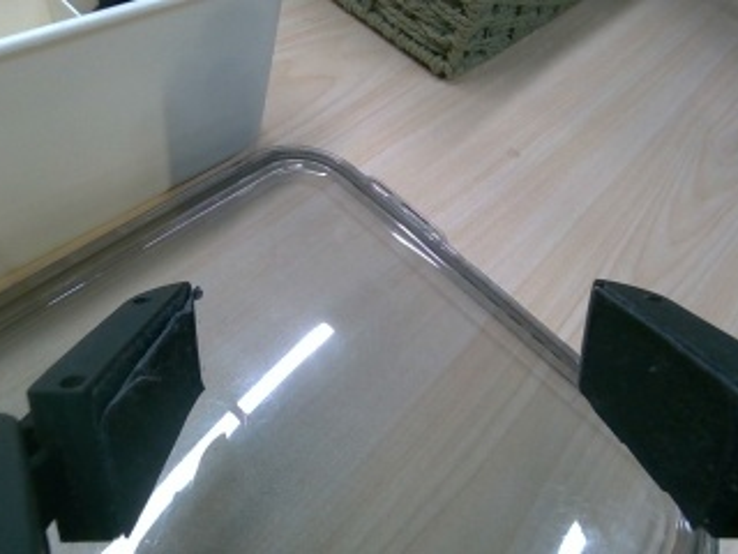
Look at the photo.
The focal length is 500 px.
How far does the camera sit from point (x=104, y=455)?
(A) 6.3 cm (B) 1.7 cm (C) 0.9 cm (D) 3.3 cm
A
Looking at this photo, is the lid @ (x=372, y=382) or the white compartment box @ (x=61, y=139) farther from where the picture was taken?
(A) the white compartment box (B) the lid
B
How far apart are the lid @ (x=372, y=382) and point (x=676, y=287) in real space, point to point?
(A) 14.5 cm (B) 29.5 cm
A
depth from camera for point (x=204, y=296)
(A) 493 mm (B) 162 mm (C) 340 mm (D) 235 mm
B
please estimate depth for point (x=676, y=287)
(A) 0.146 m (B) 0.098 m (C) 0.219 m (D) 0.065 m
C
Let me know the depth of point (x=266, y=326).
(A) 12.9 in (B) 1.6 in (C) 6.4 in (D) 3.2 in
C
